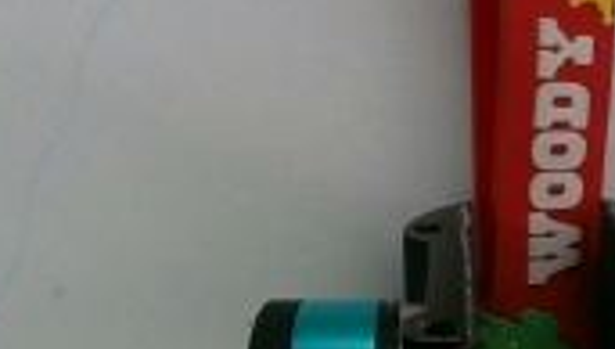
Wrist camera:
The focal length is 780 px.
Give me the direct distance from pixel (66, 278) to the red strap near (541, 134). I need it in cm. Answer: 7.2 centimeters
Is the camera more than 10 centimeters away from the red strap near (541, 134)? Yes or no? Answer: No
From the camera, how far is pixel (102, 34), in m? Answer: 0.123 meters
